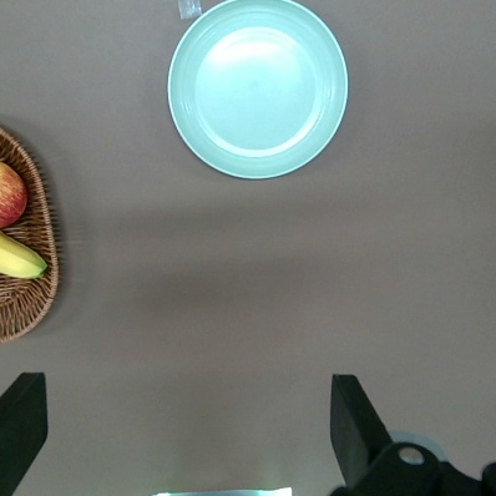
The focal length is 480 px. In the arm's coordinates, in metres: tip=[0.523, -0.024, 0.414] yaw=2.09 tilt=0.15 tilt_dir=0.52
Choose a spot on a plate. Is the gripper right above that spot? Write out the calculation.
Plate: at (259, 81)
Spot straight below the gripper: (211, 172)
Error right in the picture ~ 0.056 m
Error up in the picture ~ 0.103 m
Picture right, in the arm's axes = (cos(yaw), sin(yaw)) = (cos(2.09), sin(2.09)) = (-0.496, 0.868)
Picture up, in the arm's axes = (-sin(yaw), cos(yaw)) = (-0.868, -0.496)
Move = error right * picture right + error up * picture up = 0.056 * (-0.496, 0.868) + 0.103 * (-0.868, -0.496) = (-0.117, -0.002) m
Target = tip + move = (0.523, -0.024) + (-0.117, -0.002) = (0.406, -0.026) m
Distance to move = sqrt((-0.117)**2 + (-0.002)**2) = 0.117 m
Lined up (within 0.02 m)? 0.117 >= 0.02, so no
